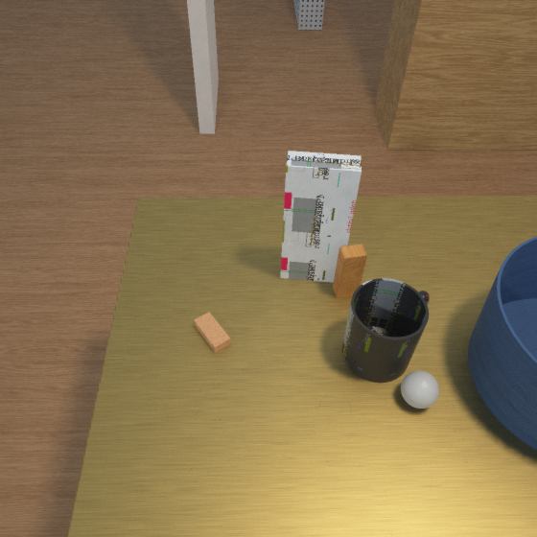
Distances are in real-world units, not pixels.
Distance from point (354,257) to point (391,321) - 0.096 metres
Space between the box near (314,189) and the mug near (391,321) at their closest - 0.076 metres
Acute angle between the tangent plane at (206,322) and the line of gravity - 90 deg
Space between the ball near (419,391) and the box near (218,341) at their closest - 0.214 metres
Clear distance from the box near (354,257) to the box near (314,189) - 0.004 metres
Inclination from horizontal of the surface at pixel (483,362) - 87 deg
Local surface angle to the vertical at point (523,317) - 90 deg
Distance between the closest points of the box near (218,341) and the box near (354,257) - 0.161 metres
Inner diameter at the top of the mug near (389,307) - 0.081 metres
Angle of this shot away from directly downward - 42 deg
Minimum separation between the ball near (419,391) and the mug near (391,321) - 0.010 metres
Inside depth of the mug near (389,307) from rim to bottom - 0.093 metres
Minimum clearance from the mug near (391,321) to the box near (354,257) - 0.051 metres
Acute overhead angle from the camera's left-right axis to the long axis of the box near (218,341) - 54 deg
